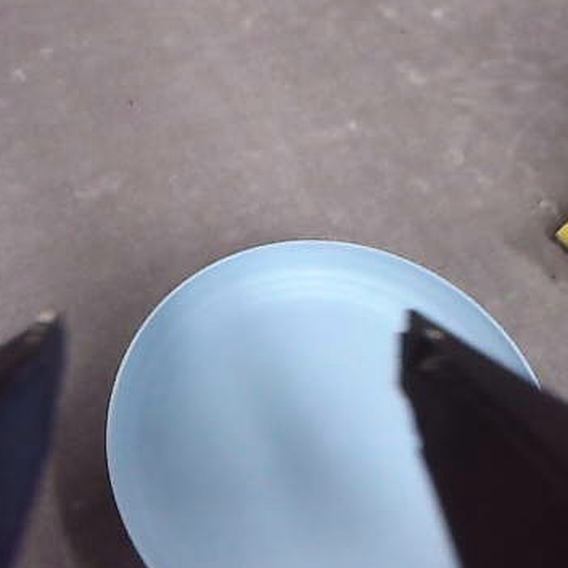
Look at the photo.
teleop check: sideways distance from claw to the plate at (317, 414)? A rough figure will do. -> right by 41 millimetres
Would the gripper still be short of the plate at (317, 414) after advancing 100 millimetres in the direction it points? -> yes
